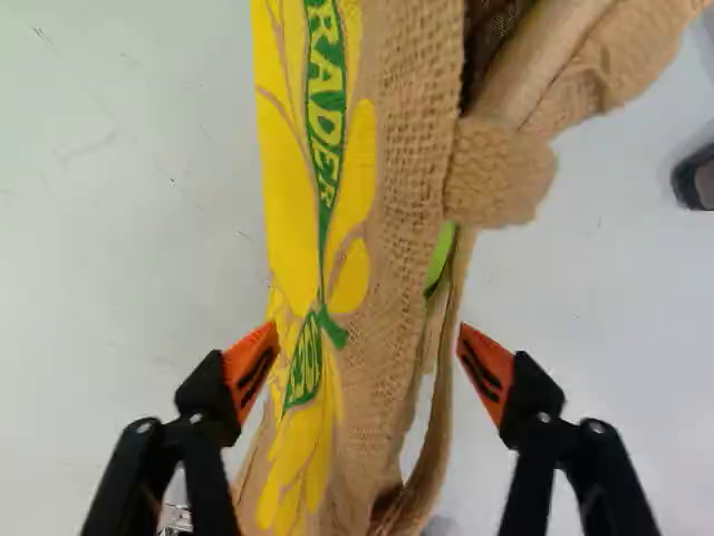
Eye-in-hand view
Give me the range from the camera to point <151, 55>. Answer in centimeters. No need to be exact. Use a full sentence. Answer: The estimated depth of point <151, 55> from the camera is 28 cm.
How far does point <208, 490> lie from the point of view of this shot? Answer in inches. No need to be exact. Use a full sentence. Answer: From the lens, point <208, 490> is about 3 in away.
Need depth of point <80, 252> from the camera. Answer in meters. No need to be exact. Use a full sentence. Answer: Point <80, 252> lies at roughly 0.35 m from the camera.
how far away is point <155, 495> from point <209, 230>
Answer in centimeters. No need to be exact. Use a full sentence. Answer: Between point <209, 230> and point <155, 495>, the distance is 31 cm.
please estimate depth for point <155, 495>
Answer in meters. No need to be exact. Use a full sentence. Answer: The z-distance from the camera to point <155, 495> is 0.10 m.
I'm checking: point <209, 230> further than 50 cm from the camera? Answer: no
